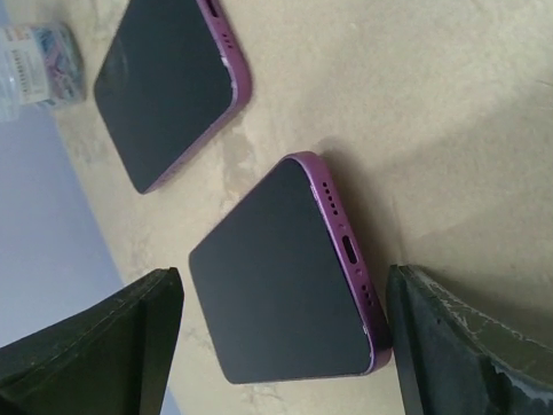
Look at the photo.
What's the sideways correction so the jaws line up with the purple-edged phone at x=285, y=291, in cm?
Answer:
It's 0.2 centimetres left.
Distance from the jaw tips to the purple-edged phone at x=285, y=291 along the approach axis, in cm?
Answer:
The purple-edged phone at x=285, y=291: 1.3 centimetres.
